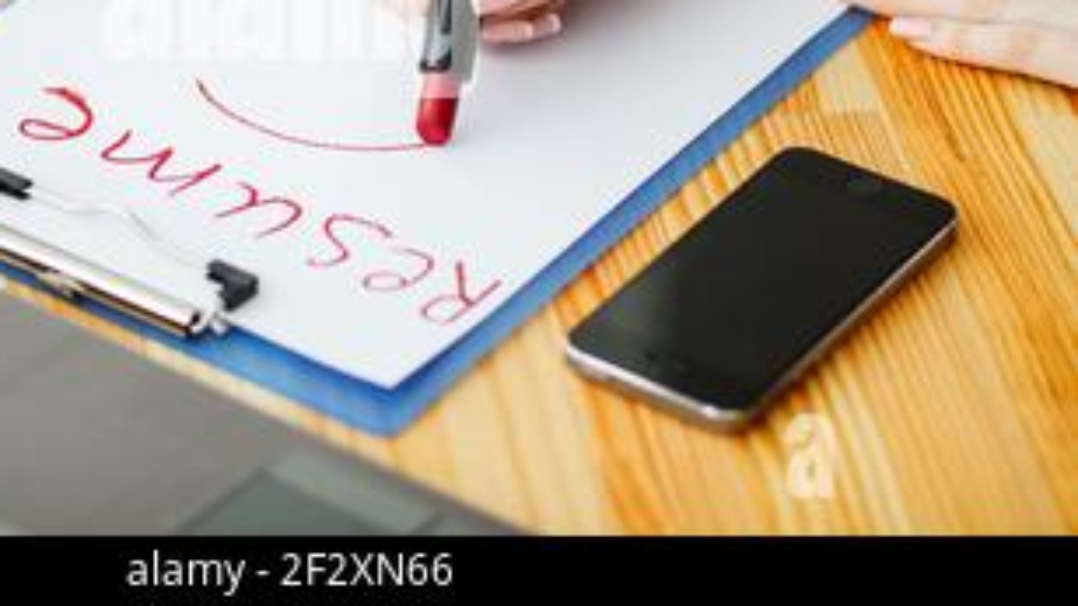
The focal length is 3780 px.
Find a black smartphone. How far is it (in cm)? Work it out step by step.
Position in the image: (761, 288)
Edges: (600, 380), (922, 190)
Span in the image = √((922 - 600)² + (380 - 190)²) = 374 px
True span ≈ 10.8 cm
Distance = focal length × true span / span in the image = 3780 × 10.8 / 374 = 109.2 cm
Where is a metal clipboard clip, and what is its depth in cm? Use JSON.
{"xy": [89, 271], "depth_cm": 108.8}
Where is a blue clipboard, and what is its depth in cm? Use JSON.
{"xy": [267, 355], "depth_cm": 107.4}
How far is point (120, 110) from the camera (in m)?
1.17
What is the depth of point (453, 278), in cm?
110.6
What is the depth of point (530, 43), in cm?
121.9
